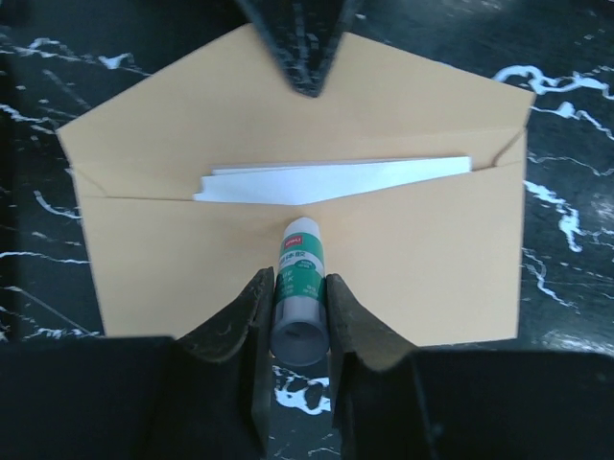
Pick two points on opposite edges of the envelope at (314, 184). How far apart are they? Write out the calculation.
True span: about 22.2 cm
Opposite edges: (73, 177), (523, 191)
Apparent span = sqrt((523 - 73)^2 + (191 - 177)^2) = 450 px
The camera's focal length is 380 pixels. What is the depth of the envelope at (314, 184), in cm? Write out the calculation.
Distance = focal length * true span / apparent span = 380 * 22.2 / 450 = 18.7 cm
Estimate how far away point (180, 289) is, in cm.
19.4
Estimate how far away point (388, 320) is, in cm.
19.8
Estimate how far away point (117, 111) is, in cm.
17.5
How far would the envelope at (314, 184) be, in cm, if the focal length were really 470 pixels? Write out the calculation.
Distance = focal length * true span / apparent span = 470 * 22.2 / 450 = 23.2 cm
